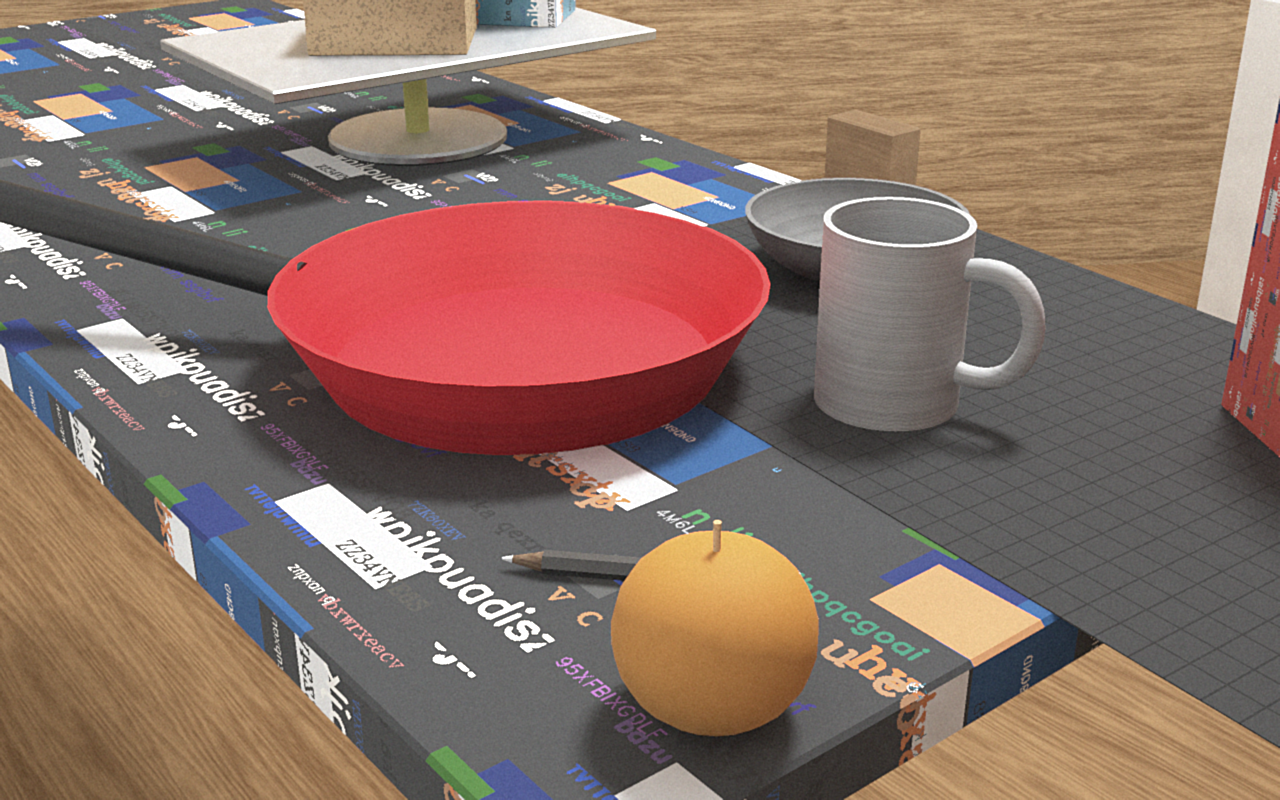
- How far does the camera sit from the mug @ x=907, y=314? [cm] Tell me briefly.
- Roughly 64.8 centimeters.
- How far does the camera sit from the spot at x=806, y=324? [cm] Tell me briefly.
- Roughly 78.4 centimeters.
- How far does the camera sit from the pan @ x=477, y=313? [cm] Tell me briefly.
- Roughly 78.7 centimeters.
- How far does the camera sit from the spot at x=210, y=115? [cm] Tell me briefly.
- Roughly 116.2 centimeters.
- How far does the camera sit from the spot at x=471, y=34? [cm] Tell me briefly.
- Roughly 103.8 centimeters.
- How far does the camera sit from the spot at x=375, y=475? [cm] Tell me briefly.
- Roughly 63.8 centimeters.
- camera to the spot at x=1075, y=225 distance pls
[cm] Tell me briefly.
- It's about 329.1 centimeters away.
